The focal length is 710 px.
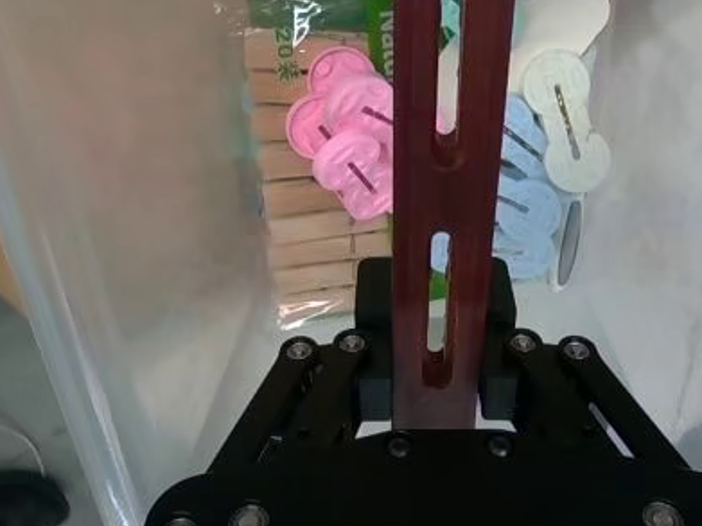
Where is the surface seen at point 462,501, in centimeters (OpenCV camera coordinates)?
(1.8, 3.8, 11.5)

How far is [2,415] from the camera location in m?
1.11

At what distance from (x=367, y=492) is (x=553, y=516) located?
3.0cm

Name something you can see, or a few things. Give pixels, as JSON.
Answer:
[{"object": "slotted bar", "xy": [460, 43]}]

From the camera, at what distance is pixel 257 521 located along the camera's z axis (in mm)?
114

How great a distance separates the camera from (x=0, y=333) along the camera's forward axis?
103.3 cm

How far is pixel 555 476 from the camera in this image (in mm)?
118

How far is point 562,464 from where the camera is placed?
0.12 meters

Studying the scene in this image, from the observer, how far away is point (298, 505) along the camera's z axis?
0.12 meters

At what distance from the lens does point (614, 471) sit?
11.8 centimetres

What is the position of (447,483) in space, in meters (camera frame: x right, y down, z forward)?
(0.016, 0.036, 0.118)

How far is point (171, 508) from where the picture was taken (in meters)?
0.12
